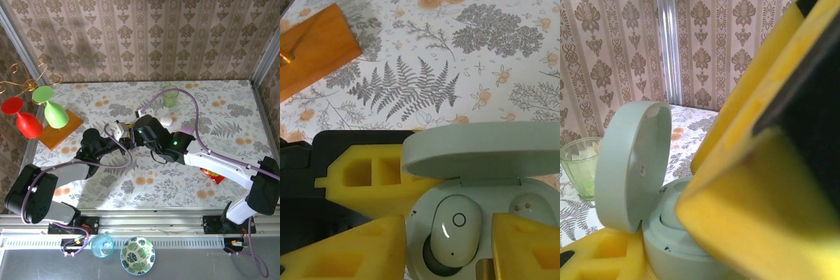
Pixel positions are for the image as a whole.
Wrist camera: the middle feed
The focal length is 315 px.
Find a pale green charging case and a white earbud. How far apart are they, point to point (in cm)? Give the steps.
Pale green charging case: pixel (503, 152), depth: about 7.7 cm
White earbud: pixel (455, 231), depth: about 9.4 cm
Gap in the image plane: about 2.9 cm
Depth gap = 9.4 - 7.7 = 1.7 cm
Distance = sqrt(gap in the image plane^2 + depth gap^2) = sqrt(2.9^2 + 1.7^2) = 3.4 cm
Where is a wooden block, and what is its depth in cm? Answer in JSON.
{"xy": [290, 70], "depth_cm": 46.5}
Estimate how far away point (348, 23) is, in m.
0.510
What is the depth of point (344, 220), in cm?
13.3
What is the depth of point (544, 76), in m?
0.373
